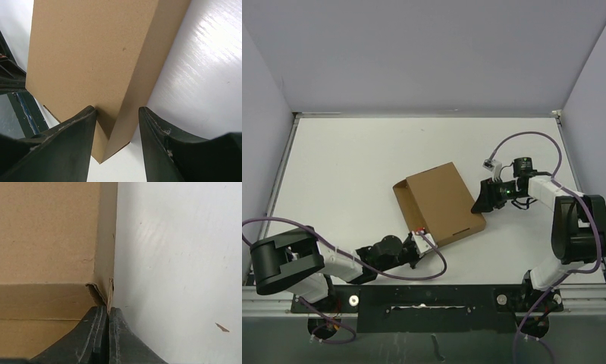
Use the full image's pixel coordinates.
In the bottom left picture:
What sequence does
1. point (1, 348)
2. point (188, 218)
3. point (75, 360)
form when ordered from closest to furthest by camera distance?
point (75, 360)
point (1, 348)
point (188, 218)

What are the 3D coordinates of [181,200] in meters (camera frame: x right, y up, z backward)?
(0.046, 0.056, -0.215)

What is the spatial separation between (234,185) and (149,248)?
0.273ft

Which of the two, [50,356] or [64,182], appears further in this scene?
[64,182]

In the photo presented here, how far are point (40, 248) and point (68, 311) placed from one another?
0.05 metres

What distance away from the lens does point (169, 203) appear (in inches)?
8.45

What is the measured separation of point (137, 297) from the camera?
190 millimetres

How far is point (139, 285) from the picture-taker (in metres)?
0.19

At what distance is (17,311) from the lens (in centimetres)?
17.1

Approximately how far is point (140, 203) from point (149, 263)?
51 mm

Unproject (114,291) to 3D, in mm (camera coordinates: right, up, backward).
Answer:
(-5, -13, -193)

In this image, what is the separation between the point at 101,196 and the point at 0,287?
7.1 cm

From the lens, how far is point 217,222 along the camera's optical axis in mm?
205

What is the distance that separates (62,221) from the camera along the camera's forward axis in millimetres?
145

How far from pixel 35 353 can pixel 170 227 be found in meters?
0.13

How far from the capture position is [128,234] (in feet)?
0.68

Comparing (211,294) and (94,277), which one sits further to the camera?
(211,294)

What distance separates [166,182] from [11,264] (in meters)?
0.14

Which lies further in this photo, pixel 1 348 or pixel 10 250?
pixel 1 348

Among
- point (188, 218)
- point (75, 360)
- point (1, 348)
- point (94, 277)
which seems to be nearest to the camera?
point (75, 360)

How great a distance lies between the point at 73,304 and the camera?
0.16 m

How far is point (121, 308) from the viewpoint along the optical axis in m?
0.19

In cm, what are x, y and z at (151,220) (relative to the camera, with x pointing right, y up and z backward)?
(2.3, 3.9, -21.1)
